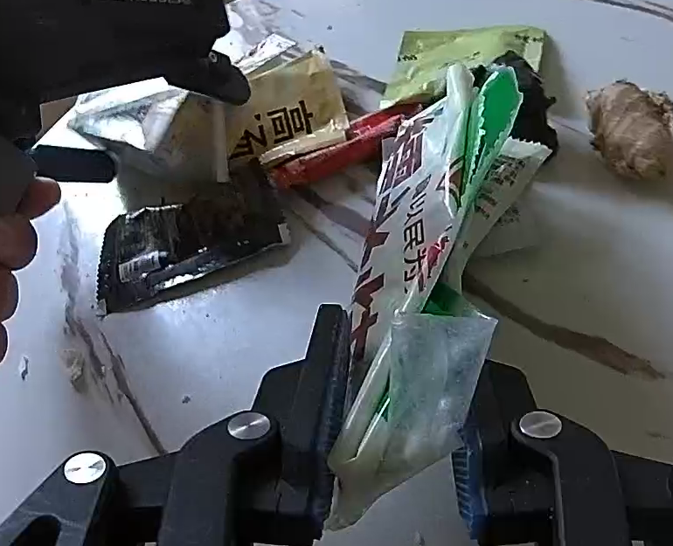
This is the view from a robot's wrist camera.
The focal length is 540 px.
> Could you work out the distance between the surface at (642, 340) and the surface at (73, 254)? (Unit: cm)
25.2 centimeters
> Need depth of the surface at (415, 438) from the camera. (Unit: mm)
83 millimeters
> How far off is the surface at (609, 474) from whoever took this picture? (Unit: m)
0.065 meters
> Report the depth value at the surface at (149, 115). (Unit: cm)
21.5 centimeters
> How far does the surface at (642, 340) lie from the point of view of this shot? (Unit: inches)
5.5 inches
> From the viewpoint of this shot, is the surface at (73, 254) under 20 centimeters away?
no
